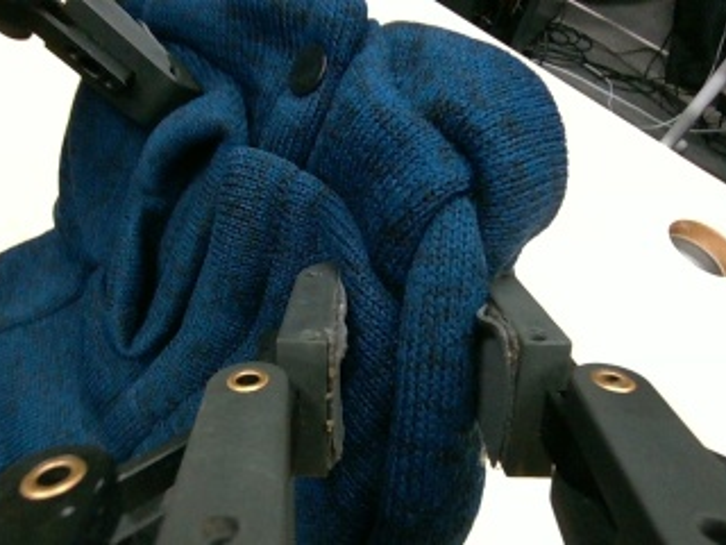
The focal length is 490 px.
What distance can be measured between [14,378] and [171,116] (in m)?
0.113

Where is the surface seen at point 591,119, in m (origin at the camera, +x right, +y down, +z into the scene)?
(0.183, -0.123, 0.394)

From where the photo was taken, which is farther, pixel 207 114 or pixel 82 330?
pixel 82 330

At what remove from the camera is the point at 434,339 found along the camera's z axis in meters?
0.082

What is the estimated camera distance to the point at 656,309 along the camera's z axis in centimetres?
28.0

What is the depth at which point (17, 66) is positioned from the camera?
305mm

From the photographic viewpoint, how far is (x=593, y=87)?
1.834 metres

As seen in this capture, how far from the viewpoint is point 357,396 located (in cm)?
8.9

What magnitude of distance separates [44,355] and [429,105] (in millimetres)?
163

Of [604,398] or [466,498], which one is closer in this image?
[604,398]

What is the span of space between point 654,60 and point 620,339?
7.403 ft

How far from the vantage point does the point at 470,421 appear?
0.085 m

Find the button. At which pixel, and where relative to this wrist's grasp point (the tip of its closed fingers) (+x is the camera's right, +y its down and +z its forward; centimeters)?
(307,69), offset (-2.2, -5.7, 0.9)

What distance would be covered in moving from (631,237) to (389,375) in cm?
28.5

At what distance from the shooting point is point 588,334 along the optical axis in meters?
0.260

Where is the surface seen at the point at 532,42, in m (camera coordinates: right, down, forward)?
(0.678, -0.925, 1.973)

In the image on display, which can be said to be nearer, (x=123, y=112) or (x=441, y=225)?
(x=441, y=225)

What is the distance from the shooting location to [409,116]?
0.086 metres
